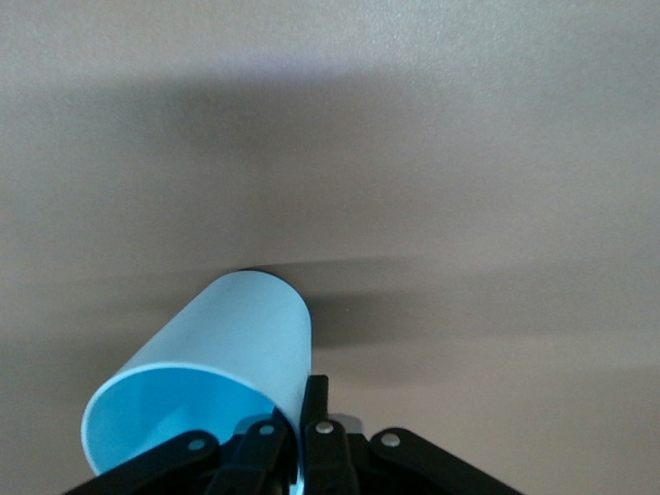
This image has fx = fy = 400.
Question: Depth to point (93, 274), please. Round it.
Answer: 20 centimetres

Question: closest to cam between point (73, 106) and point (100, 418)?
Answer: point (100, 418)

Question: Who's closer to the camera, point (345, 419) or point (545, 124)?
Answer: point (545, 124)

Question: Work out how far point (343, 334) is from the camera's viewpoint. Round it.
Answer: 21 centimetres

